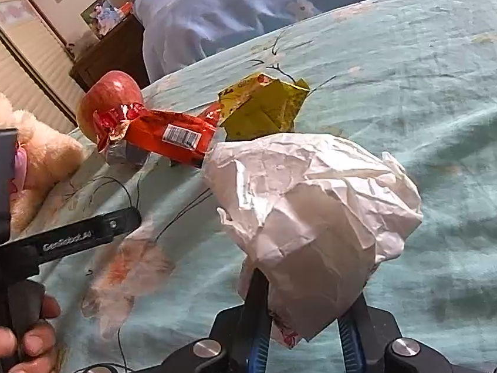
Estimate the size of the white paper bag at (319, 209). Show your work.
Real span ~ 5.2 cm
Edge pixels: (293, 133), (351, 304)
Span in the image = sqrt((351 - 293)**2 + (304 - 133)**2) = 181 px
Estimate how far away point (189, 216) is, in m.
0.24
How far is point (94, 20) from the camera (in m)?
1.81
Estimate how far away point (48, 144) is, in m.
0.43
